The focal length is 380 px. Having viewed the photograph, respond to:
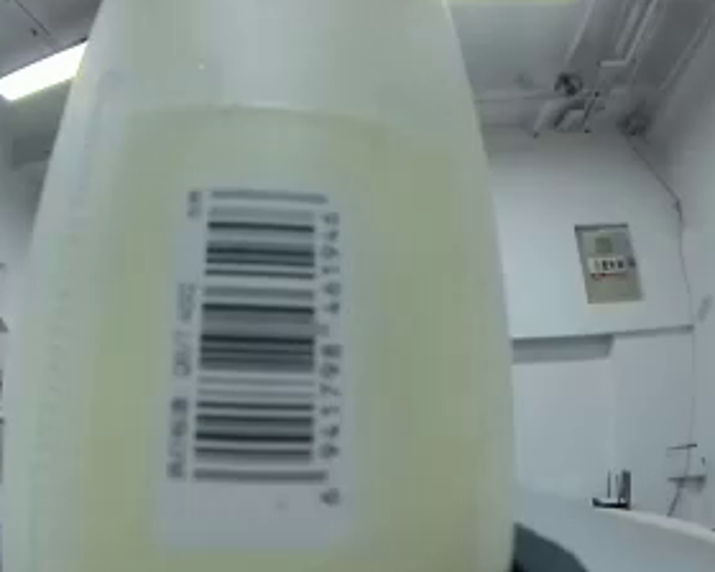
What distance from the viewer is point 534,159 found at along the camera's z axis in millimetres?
2863

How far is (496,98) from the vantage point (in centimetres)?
252.3

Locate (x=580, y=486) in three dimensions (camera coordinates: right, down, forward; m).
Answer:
(1.527, 1.296, 2.362)

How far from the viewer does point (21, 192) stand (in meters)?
2.905

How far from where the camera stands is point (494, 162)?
2.876 metres

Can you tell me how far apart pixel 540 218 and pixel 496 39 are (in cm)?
123.3

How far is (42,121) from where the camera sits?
100.44 inches

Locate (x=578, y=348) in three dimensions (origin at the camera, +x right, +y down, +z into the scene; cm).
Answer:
(152.0, 42.2, 259.3)

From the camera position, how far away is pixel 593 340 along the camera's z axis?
2.598 m

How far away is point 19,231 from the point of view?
290.0 cm

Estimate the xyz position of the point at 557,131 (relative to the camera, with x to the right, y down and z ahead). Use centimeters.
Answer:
(162.6, -118.1, 291.3)

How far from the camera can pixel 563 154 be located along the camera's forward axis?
2858 millimetres

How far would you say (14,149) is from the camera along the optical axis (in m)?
2.730
